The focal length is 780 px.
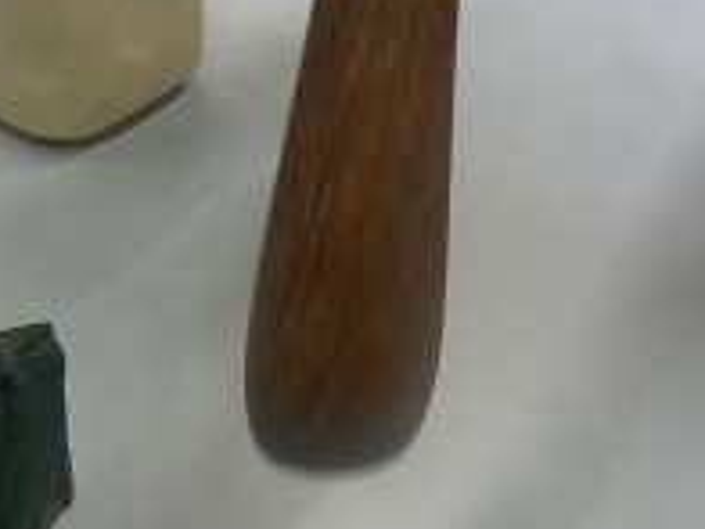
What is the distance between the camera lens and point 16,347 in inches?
3.23

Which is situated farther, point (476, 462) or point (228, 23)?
point (228, 23)

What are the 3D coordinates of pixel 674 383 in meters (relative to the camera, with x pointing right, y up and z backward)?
(0.094, -0.035, -0.223)

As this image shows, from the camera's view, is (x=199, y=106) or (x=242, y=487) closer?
(x=242, y=487)

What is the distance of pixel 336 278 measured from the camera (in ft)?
0.563

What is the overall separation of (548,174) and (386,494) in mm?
154

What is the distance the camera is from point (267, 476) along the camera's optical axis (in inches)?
7.34

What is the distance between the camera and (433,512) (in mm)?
184

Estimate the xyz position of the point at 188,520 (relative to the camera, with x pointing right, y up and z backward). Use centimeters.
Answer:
(-3.7, -5.9, -17.6)

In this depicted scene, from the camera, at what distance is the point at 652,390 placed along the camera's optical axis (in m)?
0.221

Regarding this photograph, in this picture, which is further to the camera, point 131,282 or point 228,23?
point 228,23

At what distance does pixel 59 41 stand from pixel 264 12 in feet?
0.452

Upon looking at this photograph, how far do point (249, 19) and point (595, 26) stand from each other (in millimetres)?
169

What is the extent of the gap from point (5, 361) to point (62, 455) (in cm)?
1.4

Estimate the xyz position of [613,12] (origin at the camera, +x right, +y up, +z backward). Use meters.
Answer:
(0.133, 0.128, -0.404)

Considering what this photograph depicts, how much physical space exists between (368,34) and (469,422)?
0.102 meters

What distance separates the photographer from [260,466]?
0.189 metres

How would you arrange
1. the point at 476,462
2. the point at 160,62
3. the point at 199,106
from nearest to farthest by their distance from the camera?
the point at 476,462 → the point at 160,62 → the point at 199,106

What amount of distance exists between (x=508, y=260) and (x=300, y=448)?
105 mm

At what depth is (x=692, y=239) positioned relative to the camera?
0.275 meters

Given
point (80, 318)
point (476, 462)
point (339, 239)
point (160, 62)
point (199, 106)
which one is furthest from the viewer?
point (199, 106)

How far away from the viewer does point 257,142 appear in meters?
0.288

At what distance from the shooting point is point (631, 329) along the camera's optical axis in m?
0.238
